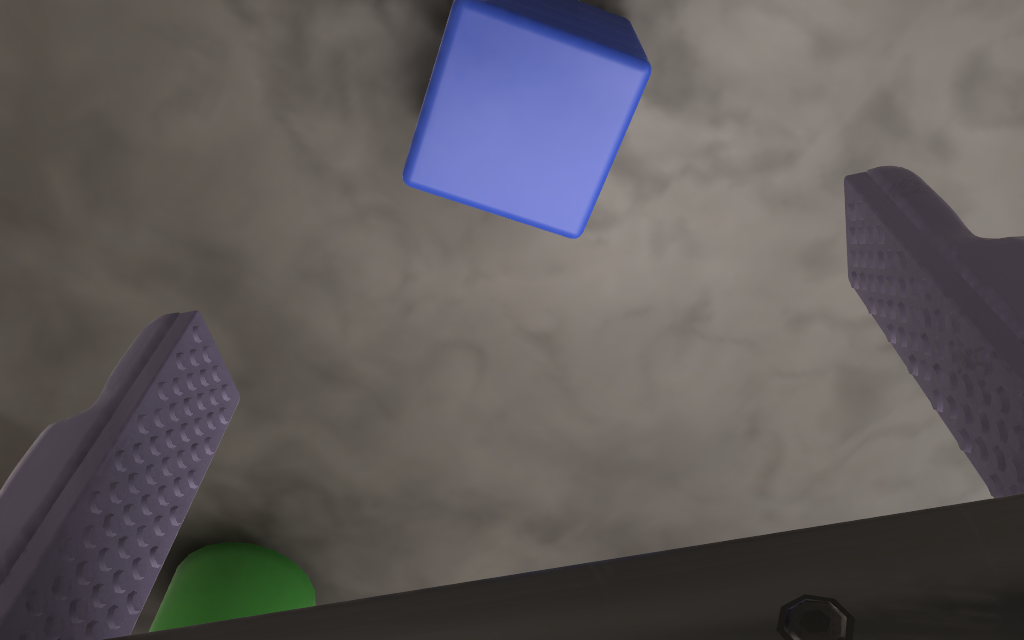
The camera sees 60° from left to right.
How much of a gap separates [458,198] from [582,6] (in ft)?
0.21

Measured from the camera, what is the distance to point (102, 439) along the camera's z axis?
0.12m

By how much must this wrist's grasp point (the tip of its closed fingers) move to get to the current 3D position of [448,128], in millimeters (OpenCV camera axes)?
(-17, -43, 64)

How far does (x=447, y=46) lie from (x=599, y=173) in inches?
1.92

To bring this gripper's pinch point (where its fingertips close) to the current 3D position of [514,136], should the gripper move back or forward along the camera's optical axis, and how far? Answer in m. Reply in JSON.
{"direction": "forward", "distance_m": 0.065}

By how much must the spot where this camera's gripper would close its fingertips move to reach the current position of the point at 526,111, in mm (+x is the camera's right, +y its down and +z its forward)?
(2, -46, 61)

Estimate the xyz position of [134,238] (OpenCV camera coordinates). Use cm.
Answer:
(-12.4, -2.7, 28.8)

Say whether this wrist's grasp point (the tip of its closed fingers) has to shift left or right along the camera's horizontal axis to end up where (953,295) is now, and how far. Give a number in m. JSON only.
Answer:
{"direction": "right", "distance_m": 0.052}

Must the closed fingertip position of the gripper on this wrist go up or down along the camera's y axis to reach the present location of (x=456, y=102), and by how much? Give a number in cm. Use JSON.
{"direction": "up", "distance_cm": 4.8}

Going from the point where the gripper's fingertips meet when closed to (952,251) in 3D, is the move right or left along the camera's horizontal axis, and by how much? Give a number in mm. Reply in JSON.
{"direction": "right", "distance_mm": 55}

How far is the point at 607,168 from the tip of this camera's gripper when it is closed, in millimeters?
80

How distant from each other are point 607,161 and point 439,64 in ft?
0.16

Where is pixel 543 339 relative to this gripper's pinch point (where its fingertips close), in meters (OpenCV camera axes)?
(0.010, 0.011, 0.154)

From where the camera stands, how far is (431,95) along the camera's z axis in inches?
8.37

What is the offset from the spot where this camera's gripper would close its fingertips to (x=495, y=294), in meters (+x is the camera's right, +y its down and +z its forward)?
(-0.007, -0.004, 0.145)

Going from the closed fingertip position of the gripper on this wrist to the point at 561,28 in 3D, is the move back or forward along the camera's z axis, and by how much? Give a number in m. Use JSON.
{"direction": "forward", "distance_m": 0.054}

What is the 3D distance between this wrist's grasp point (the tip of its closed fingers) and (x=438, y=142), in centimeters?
7.9

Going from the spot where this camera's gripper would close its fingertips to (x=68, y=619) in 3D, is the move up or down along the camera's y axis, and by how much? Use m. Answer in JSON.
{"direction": "down", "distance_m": 0.041}

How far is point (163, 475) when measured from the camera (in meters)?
0.13

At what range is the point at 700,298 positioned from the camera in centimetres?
29.7
